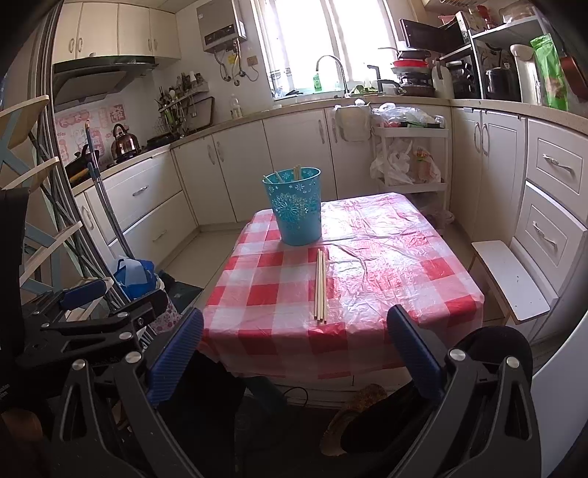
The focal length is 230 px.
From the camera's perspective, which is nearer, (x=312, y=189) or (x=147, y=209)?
(x=312, y=189)

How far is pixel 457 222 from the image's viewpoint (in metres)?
1.066

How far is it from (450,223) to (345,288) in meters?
1.016

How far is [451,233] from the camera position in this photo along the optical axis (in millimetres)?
1055

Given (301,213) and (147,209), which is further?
(147,209)

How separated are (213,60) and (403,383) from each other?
2.439 metres

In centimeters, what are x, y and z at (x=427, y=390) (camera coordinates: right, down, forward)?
(5.3, 5.8, 6.5)

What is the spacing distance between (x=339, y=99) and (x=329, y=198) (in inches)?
24.13

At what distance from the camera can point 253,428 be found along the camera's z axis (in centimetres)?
50.9

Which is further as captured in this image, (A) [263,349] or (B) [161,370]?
(A) [263,349]

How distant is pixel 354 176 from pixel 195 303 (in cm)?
113.0

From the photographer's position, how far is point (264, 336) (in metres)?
0.324

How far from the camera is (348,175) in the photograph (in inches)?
49.83

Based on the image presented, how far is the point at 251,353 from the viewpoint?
33.9 cm

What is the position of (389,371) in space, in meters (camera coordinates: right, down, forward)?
(0.301, 0.405, 0.601)

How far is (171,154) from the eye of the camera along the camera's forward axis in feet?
4.559

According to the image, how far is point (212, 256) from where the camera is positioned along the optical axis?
143.1cm
